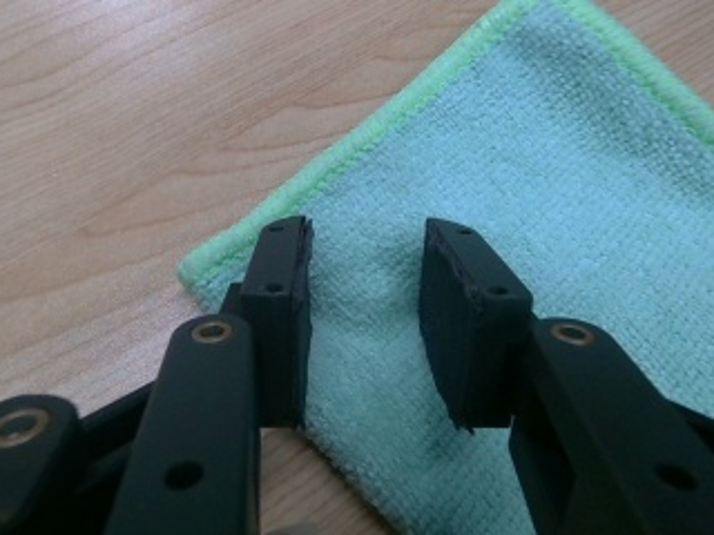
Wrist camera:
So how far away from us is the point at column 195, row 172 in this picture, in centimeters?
about 12.1 centimeters
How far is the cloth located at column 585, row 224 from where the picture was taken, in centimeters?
about 11.4 centimeters
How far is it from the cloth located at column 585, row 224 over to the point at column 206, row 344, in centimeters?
about 9.0 centimeters
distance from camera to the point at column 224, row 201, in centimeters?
about 11.9 centimeters
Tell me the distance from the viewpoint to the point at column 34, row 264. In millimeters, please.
about 108 millimeters
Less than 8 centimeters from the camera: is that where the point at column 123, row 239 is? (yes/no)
no
